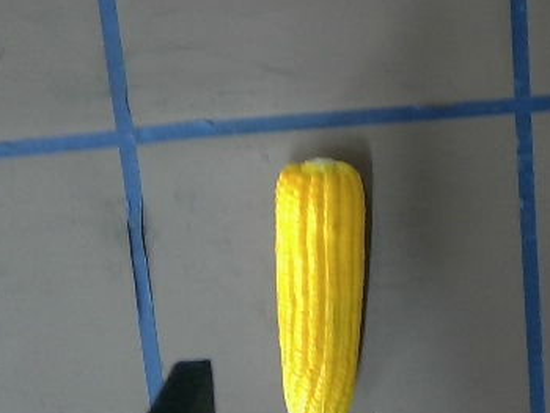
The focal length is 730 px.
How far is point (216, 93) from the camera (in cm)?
43.8
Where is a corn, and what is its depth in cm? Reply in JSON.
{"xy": [318, 192], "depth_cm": 40.2}
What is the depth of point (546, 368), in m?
0.464
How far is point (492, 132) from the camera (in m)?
0.443
